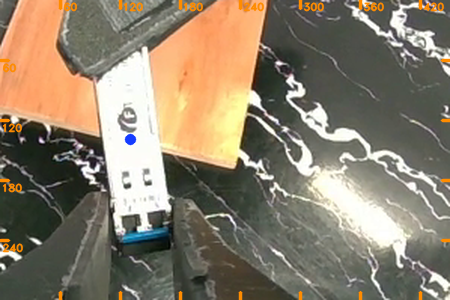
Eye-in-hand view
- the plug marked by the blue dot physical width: 1.3 cm
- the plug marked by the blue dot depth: 13.9 cm
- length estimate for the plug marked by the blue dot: 4.3 cm
